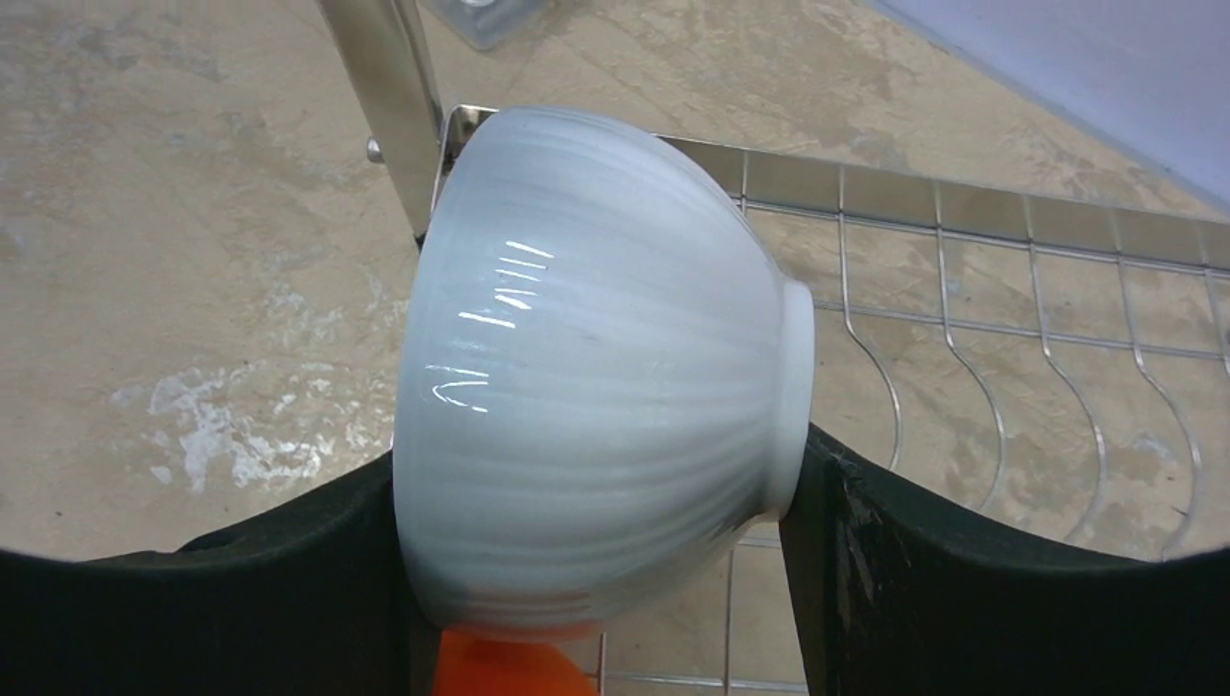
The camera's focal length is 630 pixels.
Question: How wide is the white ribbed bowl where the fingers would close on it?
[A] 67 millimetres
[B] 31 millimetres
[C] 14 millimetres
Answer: A

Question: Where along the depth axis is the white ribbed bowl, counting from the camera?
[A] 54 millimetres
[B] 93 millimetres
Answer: B

